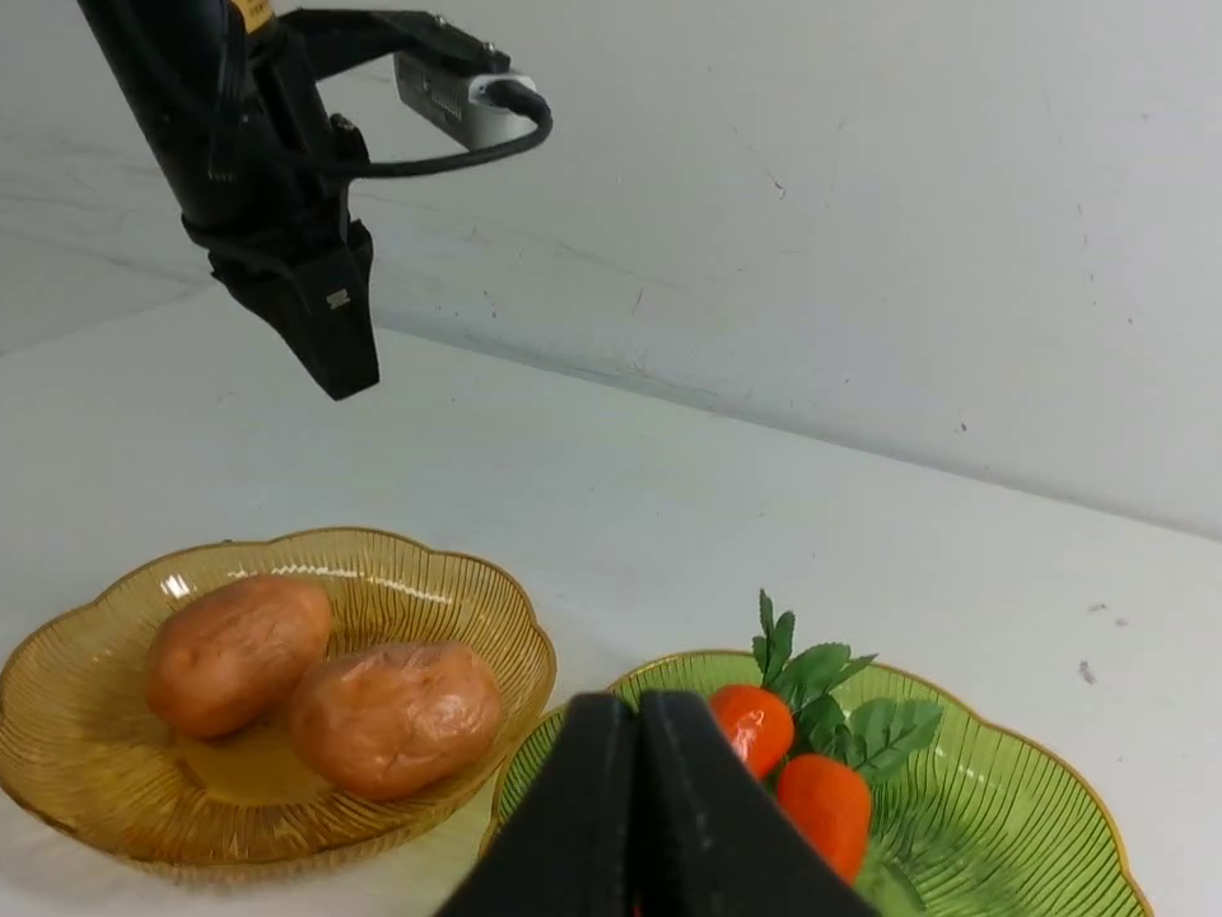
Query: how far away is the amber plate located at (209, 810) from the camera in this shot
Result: Depth: 0.377 meters.
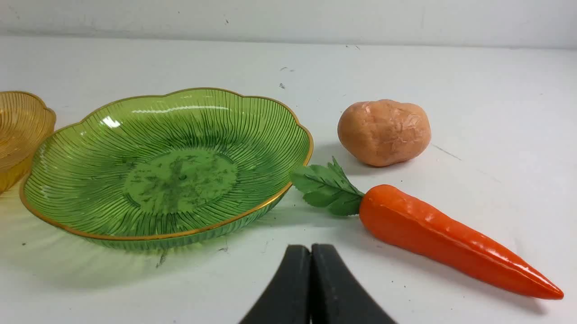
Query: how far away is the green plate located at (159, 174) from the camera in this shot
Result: Depth: 0.417 meters.
